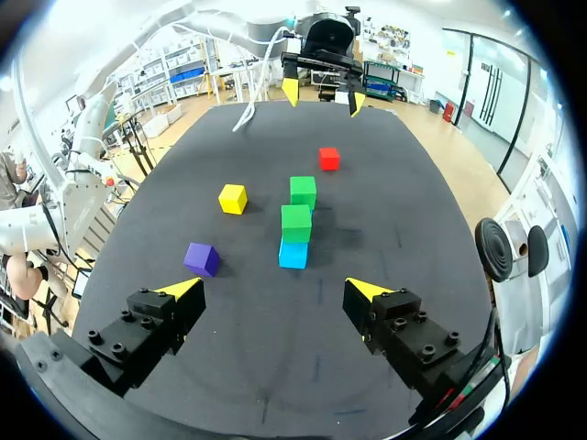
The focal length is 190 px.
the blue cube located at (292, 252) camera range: 8.2 in
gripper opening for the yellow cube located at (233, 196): 1.6 in
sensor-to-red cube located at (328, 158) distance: 12.5 in
